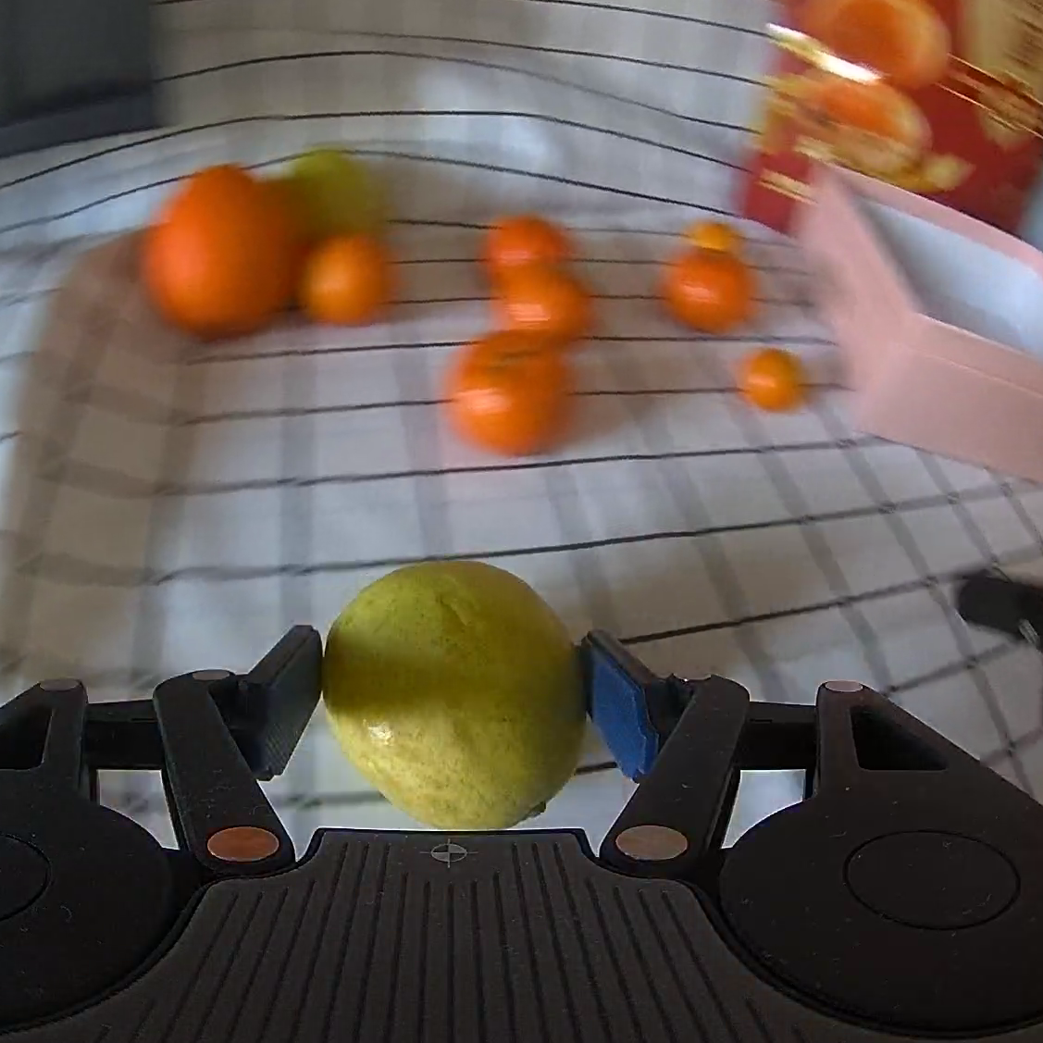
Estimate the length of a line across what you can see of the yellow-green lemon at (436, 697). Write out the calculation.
Physical size ≈ 5.1 cm
Endpoints: (325, 712), (580, 679)
Apparent size = √((580 - 325)² + (712 - 679)²) = 257 px
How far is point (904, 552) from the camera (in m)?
0.238
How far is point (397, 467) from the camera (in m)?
0.257
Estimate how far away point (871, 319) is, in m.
0.288
